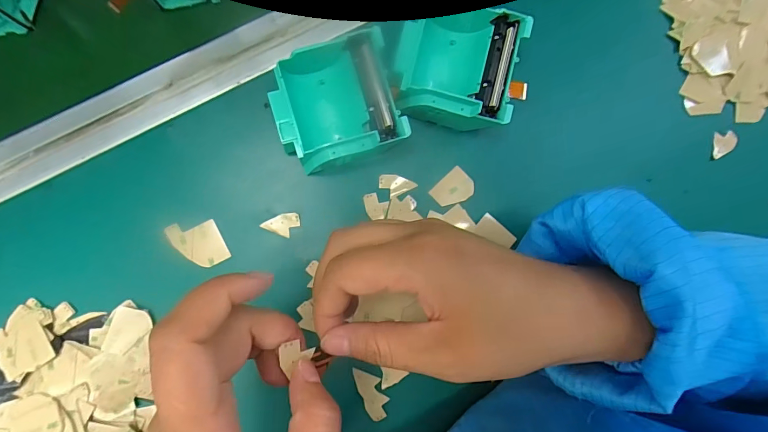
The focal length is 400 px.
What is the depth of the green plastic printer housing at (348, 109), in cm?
26.8
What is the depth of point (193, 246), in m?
0.271
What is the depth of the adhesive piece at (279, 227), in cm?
27.8
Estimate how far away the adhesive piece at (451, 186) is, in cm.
28.7
